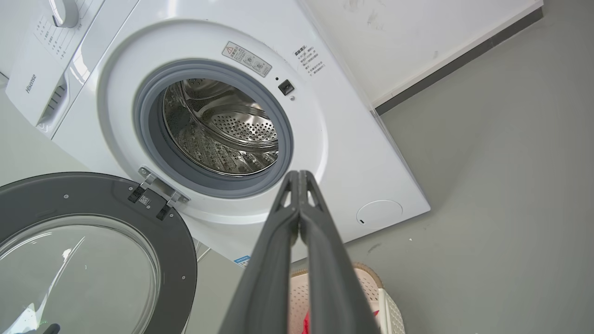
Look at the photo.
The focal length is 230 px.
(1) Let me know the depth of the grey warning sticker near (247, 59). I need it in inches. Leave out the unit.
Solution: 15.5
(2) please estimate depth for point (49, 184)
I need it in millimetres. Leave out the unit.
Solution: 422
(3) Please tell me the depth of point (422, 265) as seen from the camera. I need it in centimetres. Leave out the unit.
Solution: 53.0
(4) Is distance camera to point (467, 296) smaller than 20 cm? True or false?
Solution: false
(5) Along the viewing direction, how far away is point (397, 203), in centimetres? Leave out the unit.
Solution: 56.1
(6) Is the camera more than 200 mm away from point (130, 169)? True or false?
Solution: true
